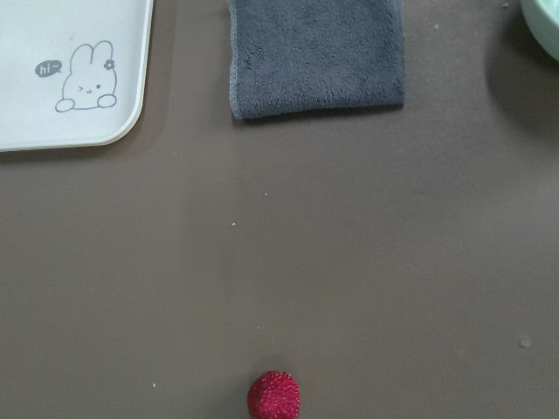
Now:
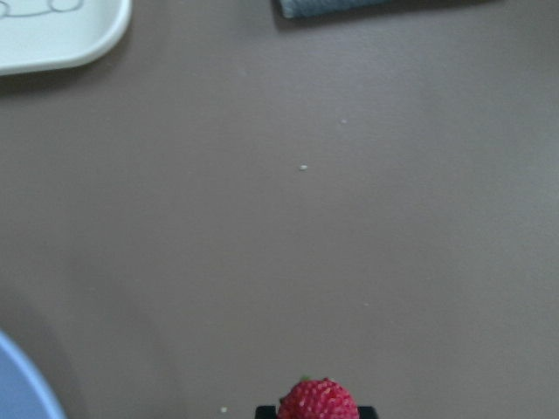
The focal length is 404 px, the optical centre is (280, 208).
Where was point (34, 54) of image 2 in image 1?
[84, 134]
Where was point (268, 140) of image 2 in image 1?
[215, 202]
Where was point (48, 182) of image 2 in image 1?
[79, 217]
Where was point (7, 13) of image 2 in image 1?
[73, 107]
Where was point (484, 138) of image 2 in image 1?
[365, 216]
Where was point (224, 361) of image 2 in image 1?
[162, 352]
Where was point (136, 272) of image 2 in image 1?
[119, 283]
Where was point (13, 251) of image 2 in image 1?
[53, 259]
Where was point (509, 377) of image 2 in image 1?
[354, 401]
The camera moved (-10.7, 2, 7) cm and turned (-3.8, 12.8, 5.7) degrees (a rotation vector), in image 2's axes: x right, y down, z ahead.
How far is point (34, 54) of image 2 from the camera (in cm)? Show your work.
Same point in image 1: (84, 134)
Lens distortion: small
Corrected for the turn = (84, 134) rotated by (3.8, -12.8, -5.7) degrees = (-57, 120)
Parallax in x = -57 − 34 = -91 px
Pixels from centre = -57 − 280 = -337 px
Depth = (focal length × move right − pixels from centre × move ahead) / parallax = (404 × (-10.7) − (-337) × 7) / (-91) = (-4322.8 − (-2359)) / (-91) = -1963.8 / (-91) = 21.6 cm
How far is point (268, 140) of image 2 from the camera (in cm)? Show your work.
Same point in image 1: (215, 202)
Lens distortion: small
Corrected for the turn = (215, 202) rotated by (3.8, -12.8, -5.7) degrees = (115, 185)
Parallax in x = 115 − 268 = -153 px
Pixels from centre = 115 − 280 = -165 px
Depth = (focal length × move right − pixels from centre × move ahead) / parallax = (404 × (-10.7) − (-165) × 7) / (-153) = (-4322.8 − (-1155)) / (-153) = -3167.8 / (-153) = 20.7 cm
